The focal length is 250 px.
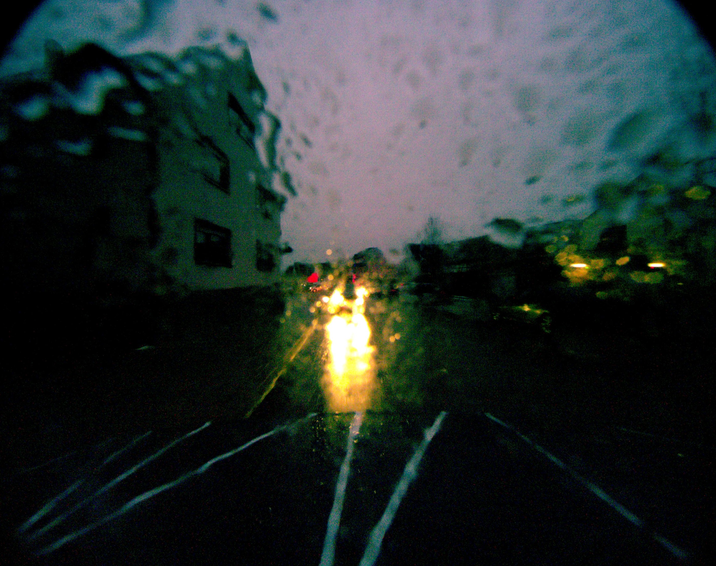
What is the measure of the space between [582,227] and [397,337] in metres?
26.4

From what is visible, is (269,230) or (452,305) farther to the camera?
(452,305)

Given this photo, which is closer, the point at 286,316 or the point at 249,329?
the point at 249,329

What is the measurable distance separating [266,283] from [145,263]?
621 cm

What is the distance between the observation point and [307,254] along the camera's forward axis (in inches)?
2341

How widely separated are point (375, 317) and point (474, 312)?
5.62 m

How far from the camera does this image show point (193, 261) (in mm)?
7617

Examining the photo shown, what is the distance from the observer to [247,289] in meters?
10.8

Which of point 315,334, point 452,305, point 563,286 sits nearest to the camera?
point 315,334

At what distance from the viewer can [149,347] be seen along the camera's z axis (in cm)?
624

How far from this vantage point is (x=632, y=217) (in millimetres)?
20391

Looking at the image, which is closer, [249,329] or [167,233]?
[167,233]

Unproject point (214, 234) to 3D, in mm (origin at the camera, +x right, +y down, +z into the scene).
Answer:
(-5074, -1781, 8794)

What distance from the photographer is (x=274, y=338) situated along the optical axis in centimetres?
794

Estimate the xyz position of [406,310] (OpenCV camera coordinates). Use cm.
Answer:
(304, 157, 1627)

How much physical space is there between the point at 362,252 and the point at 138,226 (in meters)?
73.4

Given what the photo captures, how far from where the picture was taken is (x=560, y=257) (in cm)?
1182

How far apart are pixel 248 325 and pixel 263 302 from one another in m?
2.56

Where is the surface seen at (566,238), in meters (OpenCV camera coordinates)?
(31.30, -7.07, 38.08)

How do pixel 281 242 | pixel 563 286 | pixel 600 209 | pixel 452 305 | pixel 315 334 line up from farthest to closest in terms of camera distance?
1. pixel 600 209
2. pixel 452 305
3. pixel 281 242
4. pixel 563 286
5. pixel 315 334

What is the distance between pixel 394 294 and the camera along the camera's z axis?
2748 cm

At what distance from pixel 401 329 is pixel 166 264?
24.3ft

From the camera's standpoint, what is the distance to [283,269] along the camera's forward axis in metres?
14.0
